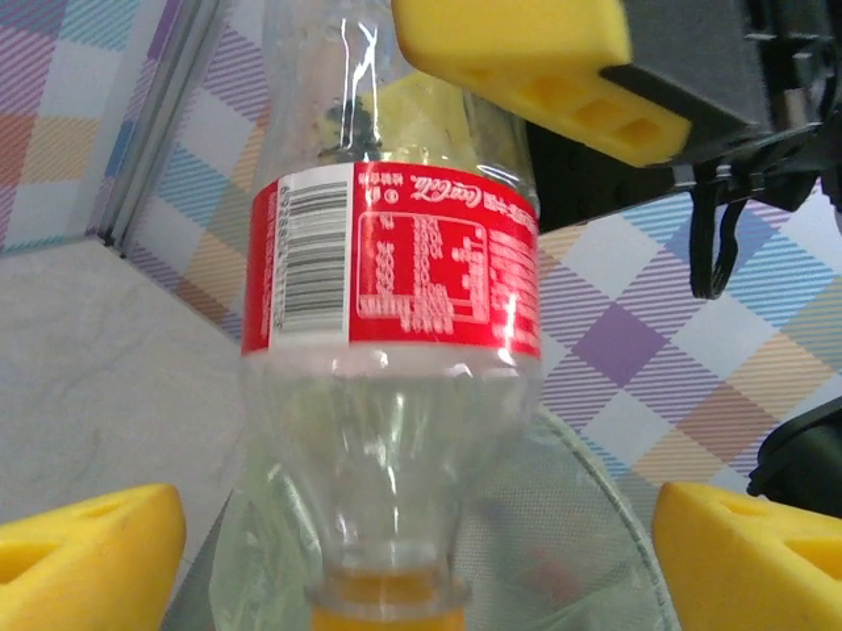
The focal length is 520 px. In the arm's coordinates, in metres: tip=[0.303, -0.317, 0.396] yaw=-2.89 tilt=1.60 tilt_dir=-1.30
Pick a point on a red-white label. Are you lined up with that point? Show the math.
Red-white label: at (396, 253)
Spot straight below the gripper: (417, 512)
Gap right in the picture ~ -0.026 m
Gap up in the picture ~ 0.015 m
Picture right, in the arm's axes = (cos(yaw), sin(yaw)) = (cos(-2.89), sin(-2.89)) = (-0.969, -0.249)
Picture up, in the arm's axes = (-sin(yaw), cos(yaw)) = (0.249, -0.969)
Move = gap right * picture right + gap up * picture up = -0.026 * (-0.969, -0.249) + 0.015 * (0.249, -0.969) = (0.029, -0.008) m
New position = tip + move = (0.303, -0.317) + (0.029, -0.008) = (0.332, -0.325) m
Length of the move = sqrt(0.029**2 + (-0.008)**2) = 0.030 m
Lined up (within 0.02 m)? 0.030 >= 0.02, so no
